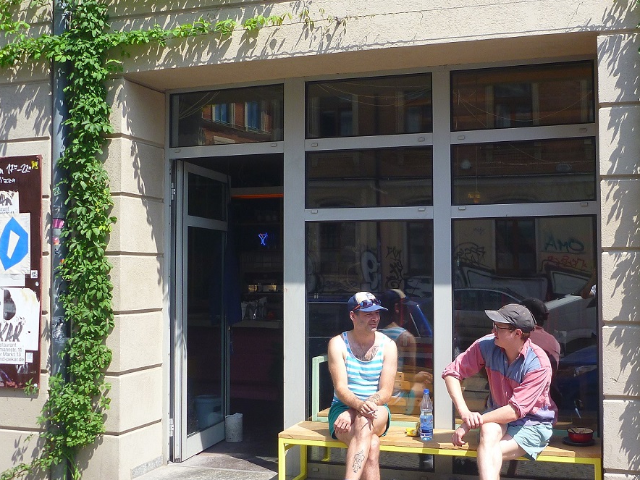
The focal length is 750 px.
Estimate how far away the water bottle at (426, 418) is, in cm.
454.3
